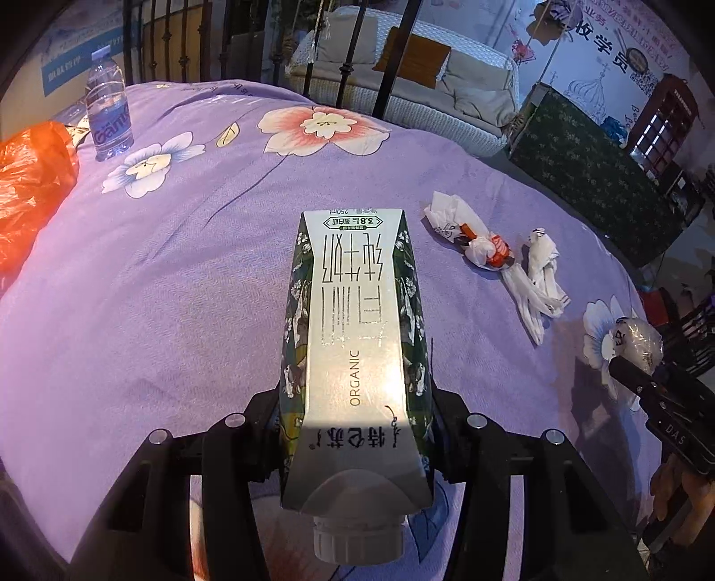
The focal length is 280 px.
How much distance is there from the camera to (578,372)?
0.196 m

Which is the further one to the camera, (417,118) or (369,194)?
(417,118)

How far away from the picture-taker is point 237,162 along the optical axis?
0.232 metres

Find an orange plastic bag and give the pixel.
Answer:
[31,188]

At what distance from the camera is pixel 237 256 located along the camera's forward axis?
17.7cm

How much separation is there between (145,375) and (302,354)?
117 millimetres

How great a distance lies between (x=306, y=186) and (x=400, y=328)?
0.603 feet

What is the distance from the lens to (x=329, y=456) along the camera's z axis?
67mm

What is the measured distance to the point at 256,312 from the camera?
16.0cm

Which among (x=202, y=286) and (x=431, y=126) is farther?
(x=431, y=126)

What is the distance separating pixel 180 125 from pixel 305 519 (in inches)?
17.99

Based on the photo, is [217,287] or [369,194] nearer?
[217,287]

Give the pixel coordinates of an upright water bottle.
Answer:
(107,112)

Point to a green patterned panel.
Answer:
(603,179)

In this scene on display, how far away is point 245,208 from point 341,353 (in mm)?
173

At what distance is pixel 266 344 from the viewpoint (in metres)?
0.151

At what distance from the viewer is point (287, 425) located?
0.073 meters

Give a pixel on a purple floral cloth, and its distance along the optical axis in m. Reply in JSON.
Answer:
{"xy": [179, 268], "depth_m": 0.162}

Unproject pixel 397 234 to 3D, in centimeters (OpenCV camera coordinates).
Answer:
(1.5, -2.6, 10.6)

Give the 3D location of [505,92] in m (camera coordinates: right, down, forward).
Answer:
(0.747, -1.057, 0.942)

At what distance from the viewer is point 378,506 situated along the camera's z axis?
2.44 inches
